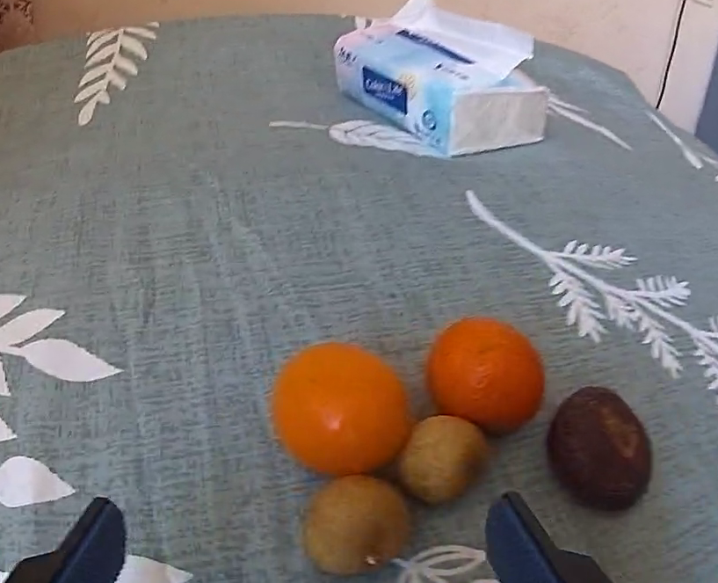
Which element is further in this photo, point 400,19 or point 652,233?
point 400,19

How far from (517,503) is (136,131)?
30.1 cm

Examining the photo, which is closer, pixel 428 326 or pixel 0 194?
pixel 428 326

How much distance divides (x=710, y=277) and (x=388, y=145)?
0.204 m

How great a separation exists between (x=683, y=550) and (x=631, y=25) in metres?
1.383

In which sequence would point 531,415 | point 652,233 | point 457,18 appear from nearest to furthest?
1. point 531,415
2. point 652,233
3. point 457,18

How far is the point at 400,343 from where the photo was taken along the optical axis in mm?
197

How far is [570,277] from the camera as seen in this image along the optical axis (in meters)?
0.240

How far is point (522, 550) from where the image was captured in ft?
0.306

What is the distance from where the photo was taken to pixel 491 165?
310 mm

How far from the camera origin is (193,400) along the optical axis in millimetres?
168

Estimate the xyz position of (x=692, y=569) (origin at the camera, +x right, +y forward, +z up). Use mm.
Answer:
(113, 135, -85)

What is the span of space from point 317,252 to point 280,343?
5.5cm

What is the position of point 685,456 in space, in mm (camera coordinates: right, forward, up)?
(124, 170, -57)

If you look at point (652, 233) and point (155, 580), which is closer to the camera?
point (155, 580)

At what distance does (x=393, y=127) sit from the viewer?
0.341 m

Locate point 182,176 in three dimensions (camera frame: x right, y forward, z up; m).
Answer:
(-0.091, 0.268, 0.062)

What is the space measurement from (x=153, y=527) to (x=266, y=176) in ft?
0.622

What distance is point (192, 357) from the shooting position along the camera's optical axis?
181 millimetres

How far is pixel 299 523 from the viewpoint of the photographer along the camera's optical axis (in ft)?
0.458

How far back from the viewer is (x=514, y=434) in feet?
0.561

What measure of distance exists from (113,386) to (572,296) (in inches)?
7.53

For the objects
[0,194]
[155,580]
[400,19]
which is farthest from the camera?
[400,19]
